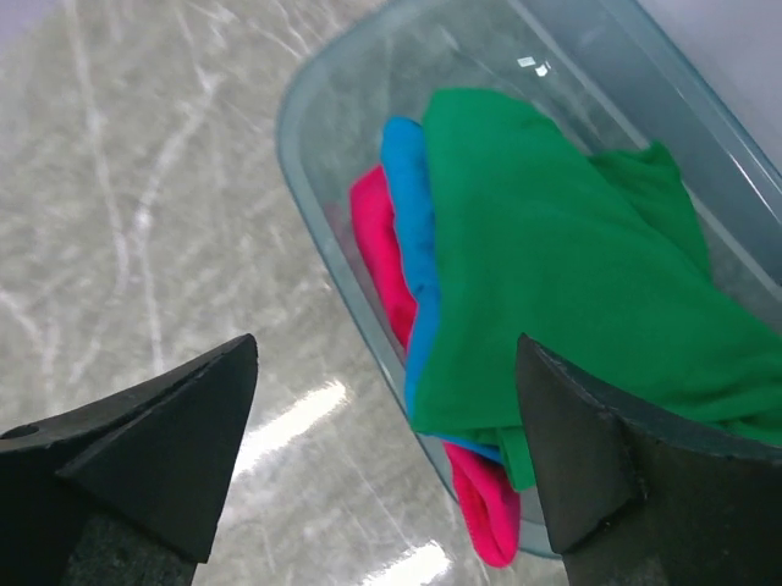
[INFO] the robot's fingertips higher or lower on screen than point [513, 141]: Lower
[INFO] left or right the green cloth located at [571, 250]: Right
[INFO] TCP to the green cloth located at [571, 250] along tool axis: 8.8cm
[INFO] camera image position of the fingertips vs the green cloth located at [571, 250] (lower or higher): Lower
